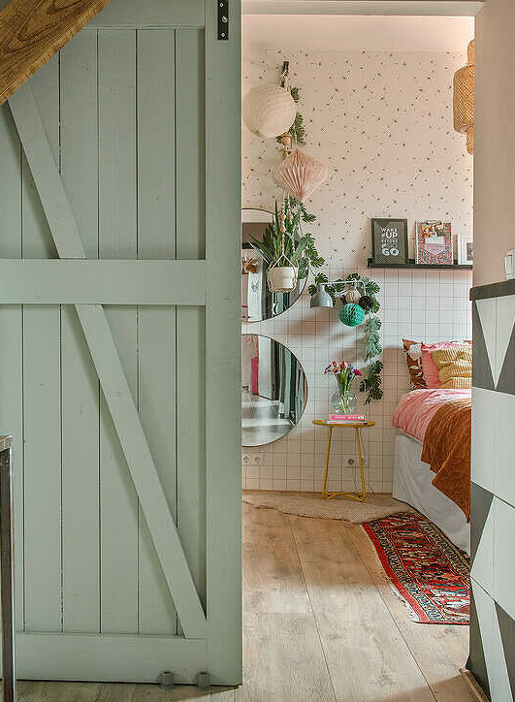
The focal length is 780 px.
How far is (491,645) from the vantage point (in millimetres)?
2456

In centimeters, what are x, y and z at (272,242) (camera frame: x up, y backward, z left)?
(76, -548, -10)

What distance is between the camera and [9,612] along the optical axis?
64.1 inches

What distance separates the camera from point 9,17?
2260 millimetres

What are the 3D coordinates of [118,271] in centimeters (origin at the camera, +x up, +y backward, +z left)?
(26, -251, 45)

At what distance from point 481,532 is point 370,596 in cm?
103

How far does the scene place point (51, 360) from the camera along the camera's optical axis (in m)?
2.54

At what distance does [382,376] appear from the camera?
557 cm

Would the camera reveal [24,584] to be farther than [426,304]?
No

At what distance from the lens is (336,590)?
11.5 feet

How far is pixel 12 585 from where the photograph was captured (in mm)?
1638

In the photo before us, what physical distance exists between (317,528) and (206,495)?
2206 millimetres

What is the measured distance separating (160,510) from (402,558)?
191 cm

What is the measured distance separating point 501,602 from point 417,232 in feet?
11.9

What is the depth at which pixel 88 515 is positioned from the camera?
101 inches

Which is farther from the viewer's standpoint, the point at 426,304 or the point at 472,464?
the point at 426,304

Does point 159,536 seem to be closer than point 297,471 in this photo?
Yes

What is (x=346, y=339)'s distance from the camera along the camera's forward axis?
5.56 meters

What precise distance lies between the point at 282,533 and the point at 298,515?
0.44 metres

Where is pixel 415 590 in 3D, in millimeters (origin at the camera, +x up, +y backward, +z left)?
(-1074, -3564, -707)

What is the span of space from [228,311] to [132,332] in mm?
324
